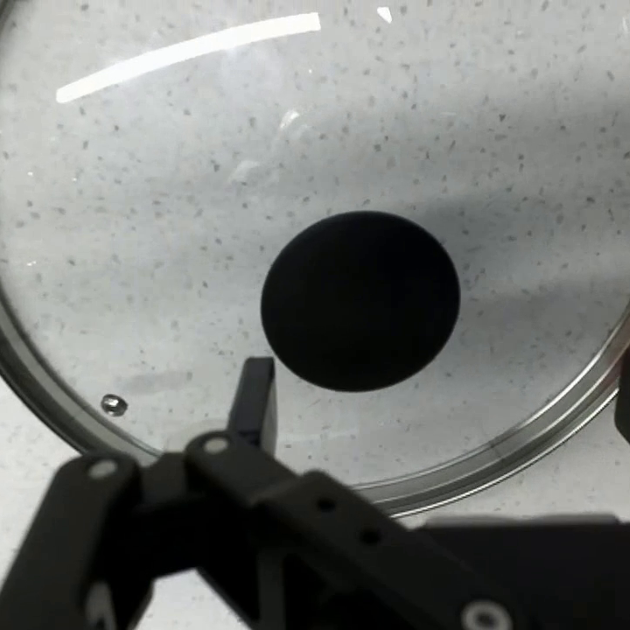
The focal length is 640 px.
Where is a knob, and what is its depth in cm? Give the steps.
Location: (360, 302)
Edge pixels: (261, 301), (459, 301)
Apparent size = 459 - 261 = 198 px
Actual size: about 5.7 cm
Distance from the camera = focal length * actual size / apparent size = 640 * 5.7 / 198 = 18.4 cm
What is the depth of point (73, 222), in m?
0.23
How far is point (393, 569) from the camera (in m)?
0.08
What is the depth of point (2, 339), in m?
0.24
